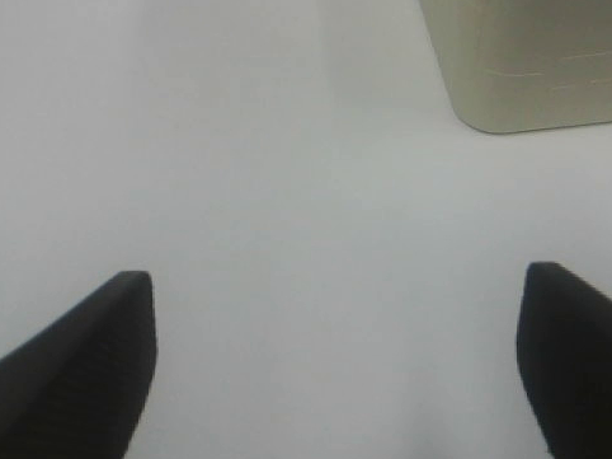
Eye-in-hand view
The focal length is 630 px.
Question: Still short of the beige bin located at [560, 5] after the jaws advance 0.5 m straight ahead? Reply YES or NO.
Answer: NO

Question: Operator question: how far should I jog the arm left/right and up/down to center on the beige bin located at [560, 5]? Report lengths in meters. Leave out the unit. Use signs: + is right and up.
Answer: (0.128, 0.021)

